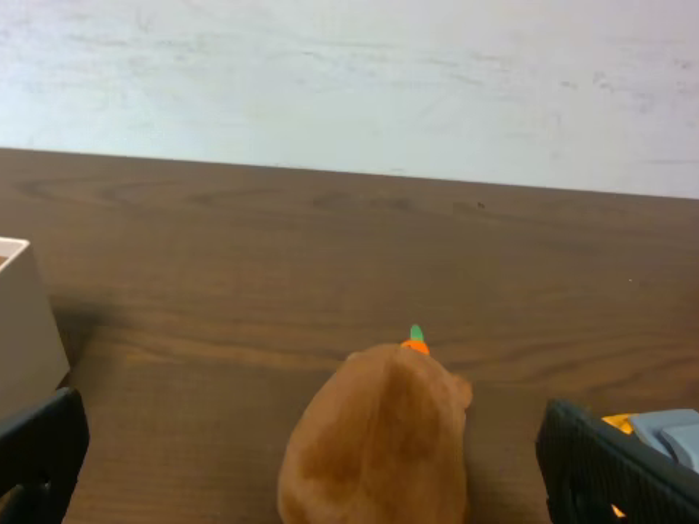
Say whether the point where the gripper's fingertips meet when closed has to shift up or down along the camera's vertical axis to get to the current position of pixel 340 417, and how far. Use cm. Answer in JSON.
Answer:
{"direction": "down", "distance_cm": 3.2}

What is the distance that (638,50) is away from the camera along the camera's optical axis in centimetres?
54.5

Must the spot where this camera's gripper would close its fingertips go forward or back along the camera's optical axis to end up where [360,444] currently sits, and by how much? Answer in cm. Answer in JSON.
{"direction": "forward", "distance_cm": 10.6}

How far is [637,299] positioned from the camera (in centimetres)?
44.2

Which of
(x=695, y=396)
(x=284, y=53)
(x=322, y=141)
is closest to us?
(x=695, y=396)

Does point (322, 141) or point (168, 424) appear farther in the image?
point (322, 141)

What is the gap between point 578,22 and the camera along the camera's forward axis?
0.527 m

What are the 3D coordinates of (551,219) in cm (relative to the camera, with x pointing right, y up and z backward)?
(22.8, 4.9, -55.8)

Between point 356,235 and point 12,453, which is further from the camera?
point 356,235

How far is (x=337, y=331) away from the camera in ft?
1.191

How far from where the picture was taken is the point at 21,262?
239 millimetres

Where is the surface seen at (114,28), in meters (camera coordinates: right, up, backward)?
(-0.264, 0.263, -0.505)

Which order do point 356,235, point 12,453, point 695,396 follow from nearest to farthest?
point 12,453
point 695,396
point 356,235

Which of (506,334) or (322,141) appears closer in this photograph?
(506,334)

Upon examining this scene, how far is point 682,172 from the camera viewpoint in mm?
625

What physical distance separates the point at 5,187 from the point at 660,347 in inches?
25.73

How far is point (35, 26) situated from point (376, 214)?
0.440 metres

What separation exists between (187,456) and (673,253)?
20.18 inches

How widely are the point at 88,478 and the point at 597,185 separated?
2.091 ft

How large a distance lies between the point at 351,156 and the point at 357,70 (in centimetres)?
10.3

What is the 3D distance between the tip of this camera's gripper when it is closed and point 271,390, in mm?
224

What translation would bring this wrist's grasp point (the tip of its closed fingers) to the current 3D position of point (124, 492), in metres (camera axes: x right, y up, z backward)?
(-0.111, -0.088, -0.146)

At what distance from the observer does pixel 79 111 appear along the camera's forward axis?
1.819 ft

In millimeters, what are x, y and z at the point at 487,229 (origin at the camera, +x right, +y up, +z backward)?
(147, 35, -523)

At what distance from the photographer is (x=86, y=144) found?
578 mm

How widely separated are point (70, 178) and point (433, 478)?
518mm

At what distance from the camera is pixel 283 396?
30.6cm
